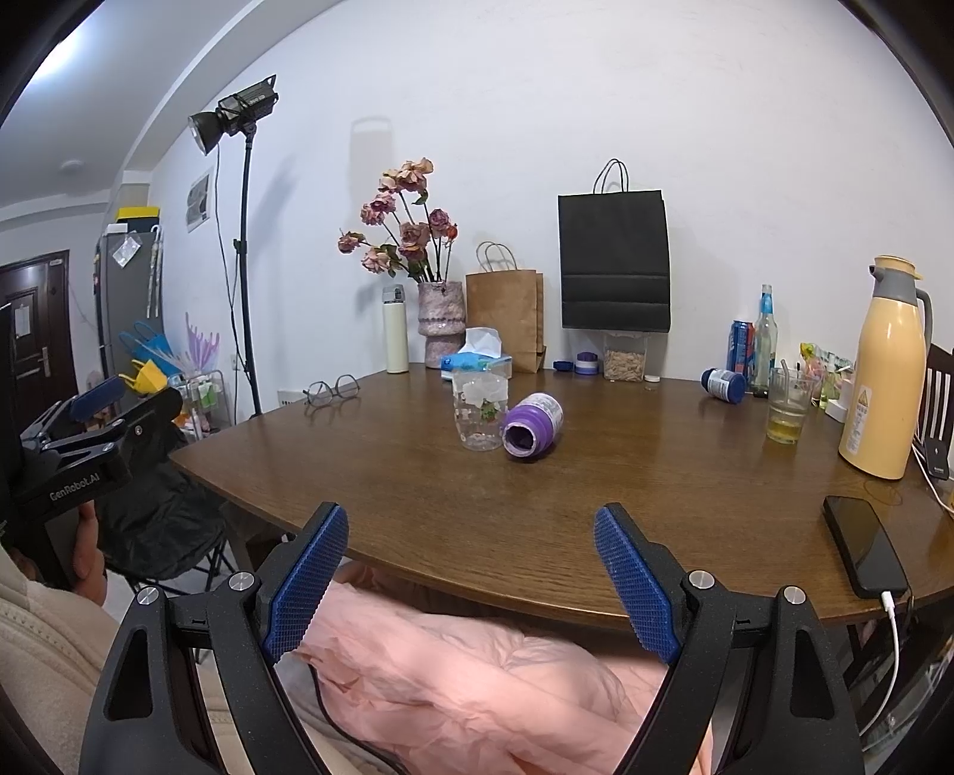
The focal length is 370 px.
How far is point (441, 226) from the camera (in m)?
0.821
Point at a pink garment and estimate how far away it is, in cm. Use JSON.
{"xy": [458, 695], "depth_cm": 17.8}
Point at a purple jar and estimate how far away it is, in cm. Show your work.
Location: (531, 426)
Opposite edges: (515, 406), (549, 446)
Span in the image = sqrt((549 - 515)^2 + (446 - 406)^2) = 52 px
Physical span ≈ 6.3 cm
Distance = focal length * physical span / span in the image = 370 * 6.3 / 52 = 44.8 cm
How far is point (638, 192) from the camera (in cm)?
65.9
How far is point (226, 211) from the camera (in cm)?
142.4
